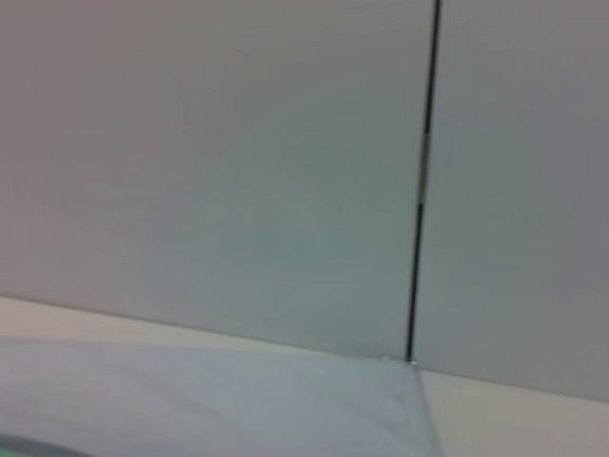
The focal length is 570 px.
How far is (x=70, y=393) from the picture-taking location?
371 millimetres

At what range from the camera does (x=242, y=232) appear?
42.5cm

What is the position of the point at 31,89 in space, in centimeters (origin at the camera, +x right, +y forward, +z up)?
(-21.1, 44.1, 10.7)

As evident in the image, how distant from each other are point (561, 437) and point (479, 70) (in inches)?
8.94

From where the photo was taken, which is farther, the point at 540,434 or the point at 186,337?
the point at 186,337

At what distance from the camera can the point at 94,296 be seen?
0.482m

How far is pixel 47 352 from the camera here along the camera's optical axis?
0.421m

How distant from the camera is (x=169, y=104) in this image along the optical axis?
41.4 centimetres

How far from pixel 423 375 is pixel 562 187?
0.526ft

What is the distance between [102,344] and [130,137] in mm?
156

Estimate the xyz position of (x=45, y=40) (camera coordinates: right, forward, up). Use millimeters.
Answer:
(-195, 427, 139)

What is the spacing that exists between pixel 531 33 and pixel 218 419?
293 millimetres

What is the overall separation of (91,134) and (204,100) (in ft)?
0.323

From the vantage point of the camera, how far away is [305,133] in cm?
39.0

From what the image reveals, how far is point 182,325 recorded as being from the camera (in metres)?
0.465

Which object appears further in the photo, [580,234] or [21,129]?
[21,129]

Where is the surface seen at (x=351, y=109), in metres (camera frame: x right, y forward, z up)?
(0.027, 0.376, 0.078)

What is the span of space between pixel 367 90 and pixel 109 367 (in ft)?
0.846

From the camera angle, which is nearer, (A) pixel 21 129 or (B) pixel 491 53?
(B) pixel 491 53

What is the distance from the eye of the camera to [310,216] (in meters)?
0.405

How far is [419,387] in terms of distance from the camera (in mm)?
398
